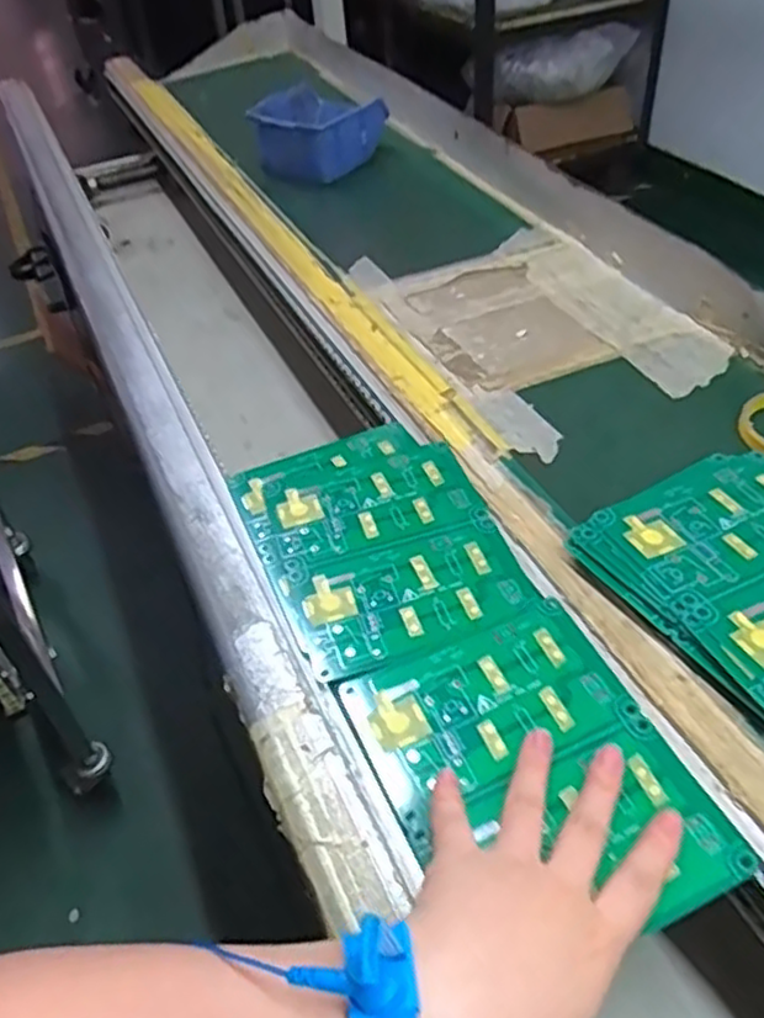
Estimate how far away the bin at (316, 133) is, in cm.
95.6
